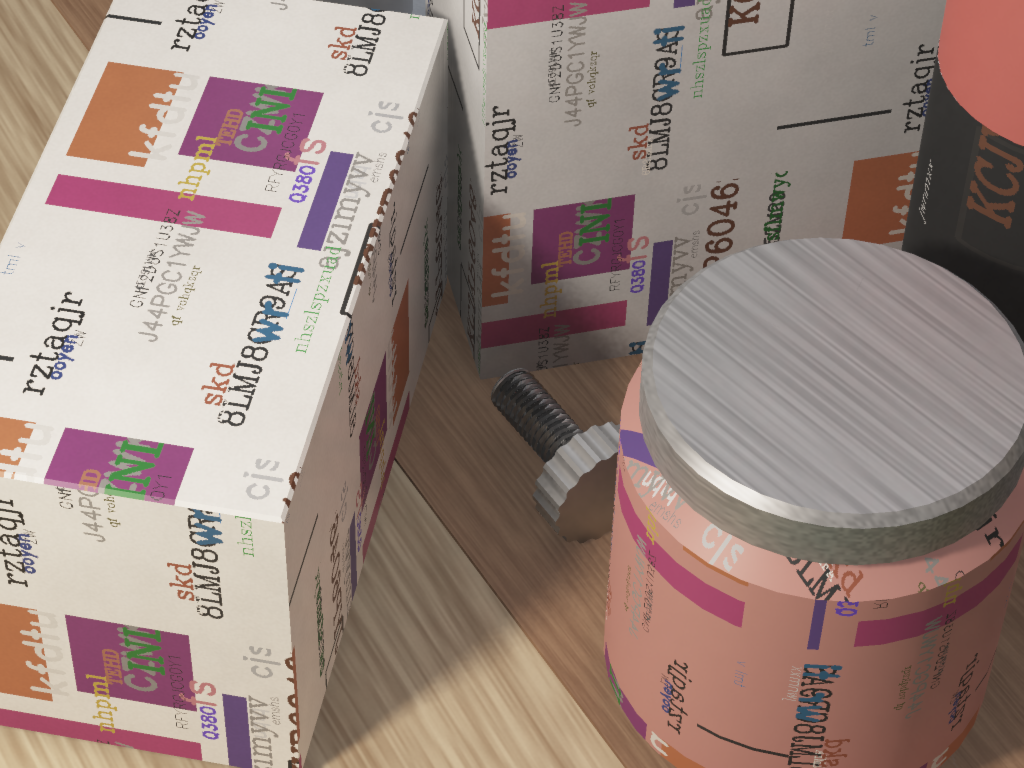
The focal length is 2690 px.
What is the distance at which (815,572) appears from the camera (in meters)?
0.519

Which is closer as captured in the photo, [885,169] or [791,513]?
[791,513]

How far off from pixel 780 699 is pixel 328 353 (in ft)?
0.379

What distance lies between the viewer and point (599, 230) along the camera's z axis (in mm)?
633

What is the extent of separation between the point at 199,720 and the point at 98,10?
0.259 meters

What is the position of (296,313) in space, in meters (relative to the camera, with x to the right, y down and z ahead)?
(-0.045, -0.015, 0.555)

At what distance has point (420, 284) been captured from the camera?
2.105 ft

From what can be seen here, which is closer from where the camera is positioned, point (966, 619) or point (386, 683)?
point (966, 619)

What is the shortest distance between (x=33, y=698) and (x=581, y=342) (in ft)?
0.541

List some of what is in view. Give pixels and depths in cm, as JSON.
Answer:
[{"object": "jar", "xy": [816, 511], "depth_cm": 50.9}]

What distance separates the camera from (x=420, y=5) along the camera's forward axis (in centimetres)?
70.5

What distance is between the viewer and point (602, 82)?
23.59 inches

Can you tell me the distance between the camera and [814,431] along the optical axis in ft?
1.714

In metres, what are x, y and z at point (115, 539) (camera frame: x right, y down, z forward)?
(-0.078, 0.031, 0.532)

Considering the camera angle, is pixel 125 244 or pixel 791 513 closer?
pixel 791 513

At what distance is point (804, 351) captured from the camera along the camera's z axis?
1.761 feet

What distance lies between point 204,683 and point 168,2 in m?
0.163

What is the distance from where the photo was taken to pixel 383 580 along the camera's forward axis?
62.1cm
